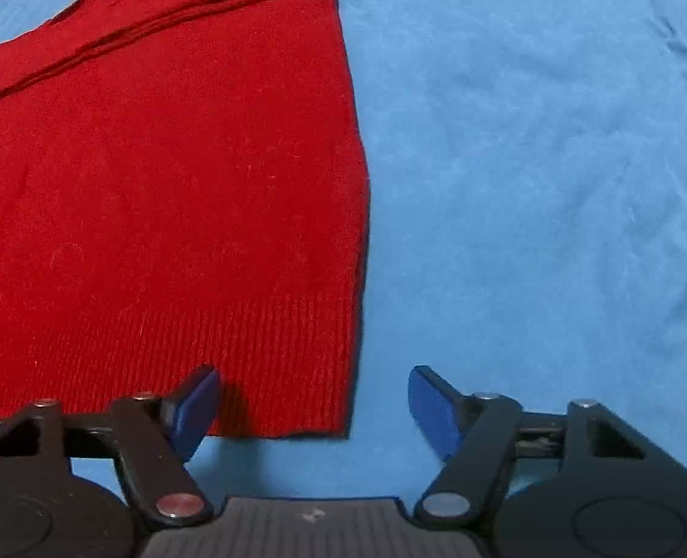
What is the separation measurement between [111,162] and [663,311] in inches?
11.85

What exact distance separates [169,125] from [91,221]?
3.09 inches

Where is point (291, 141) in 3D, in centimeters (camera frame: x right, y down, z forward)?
(-2.7, -7.2, 22.9)

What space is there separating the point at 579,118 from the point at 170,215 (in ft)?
0.74

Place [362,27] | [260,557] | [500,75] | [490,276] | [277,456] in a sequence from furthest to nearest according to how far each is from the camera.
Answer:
[362,27] > [500,75] > [490,276] > [277,456] > [260,557]

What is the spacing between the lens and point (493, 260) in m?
0.18

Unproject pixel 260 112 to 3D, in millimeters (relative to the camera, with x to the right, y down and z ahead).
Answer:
(-47, -96, 246)

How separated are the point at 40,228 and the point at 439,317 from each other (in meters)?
0.23

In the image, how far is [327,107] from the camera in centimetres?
24.1

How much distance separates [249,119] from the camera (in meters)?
0.24

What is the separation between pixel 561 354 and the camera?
152mm

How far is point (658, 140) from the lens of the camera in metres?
0.20

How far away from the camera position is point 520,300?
0.542ft

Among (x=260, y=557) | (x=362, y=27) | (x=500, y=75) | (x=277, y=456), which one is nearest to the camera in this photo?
(x=260, y=557)

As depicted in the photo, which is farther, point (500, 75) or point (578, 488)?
point (500, 75)

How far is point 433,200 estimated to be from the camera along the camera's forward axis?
0.645ft

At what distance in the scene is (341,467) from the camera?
14.1cm

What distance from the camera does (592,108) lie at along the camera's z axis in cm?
22.0

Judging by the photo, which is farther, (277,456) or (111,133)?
(111,133)

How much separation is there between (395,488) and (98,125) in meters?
0.29

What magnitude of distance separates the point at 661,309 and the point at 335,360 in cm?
13.7

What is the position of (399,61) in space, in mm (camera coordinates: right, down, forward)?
(37, -138, 263)

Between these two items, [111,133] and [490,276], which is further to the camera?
[111,133]
